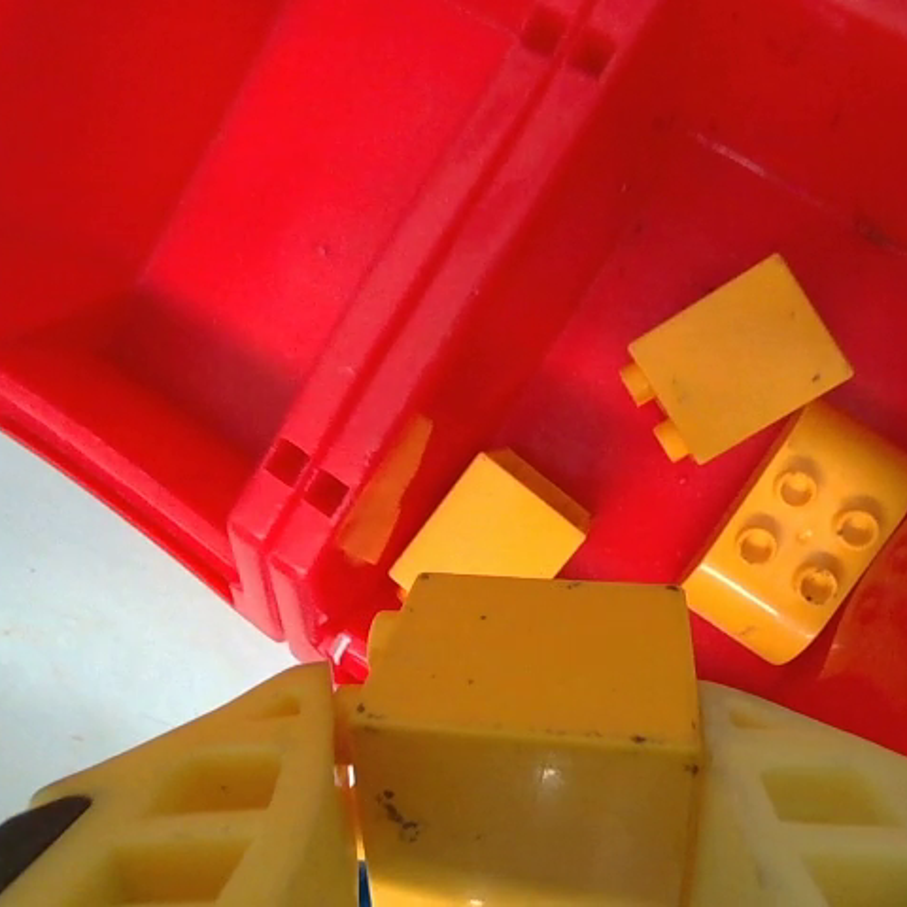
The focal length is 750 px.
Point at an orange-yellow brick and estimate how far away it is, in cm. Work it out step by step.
Location: (526, 728)
Edge pixels: (348, 740), (700, 740)
Apparent span = 700 - 348 = 352 px
True span ~ 3.5 cm
Distance from the camera = focal length * true span / apparent span = 750 * 3.5 / 352 = 7.5 cm
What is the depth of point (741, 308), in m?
0.162
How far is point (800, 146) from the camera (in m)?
0.167
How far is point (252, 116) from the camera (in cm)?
21.7
